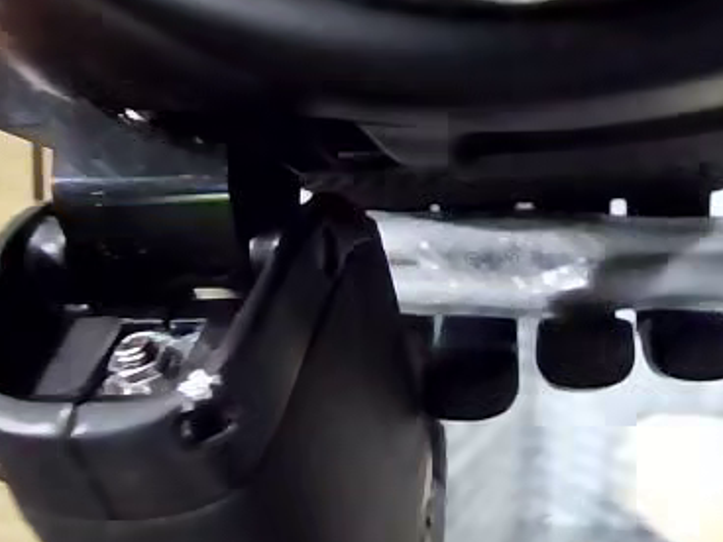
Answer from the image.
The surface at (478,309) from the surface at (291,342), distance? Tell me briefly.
The distance separating the surface at (478,309) and the surface at (291,342) is roughly 2.0 inches.

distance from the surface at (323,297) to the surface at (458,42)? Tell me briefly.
As the crow flies, the surface at (323,297) to the surface at (458,42) is 1.3 inches.

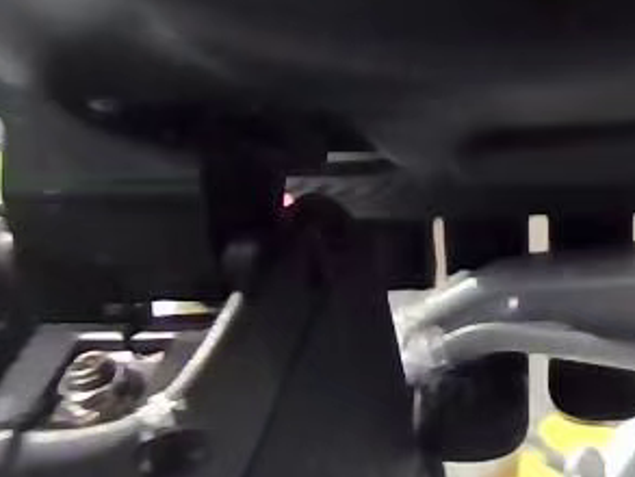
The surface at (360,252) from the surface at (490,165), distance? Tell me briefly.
The distance separating the surface at (360,252) and the surface at (490,165) is roughly 0.9 inches.

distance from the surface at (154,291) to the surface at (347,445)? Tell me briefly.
As the crow flies, the surface at (154,291) to the surface at (347,445) is 1.0 inches.

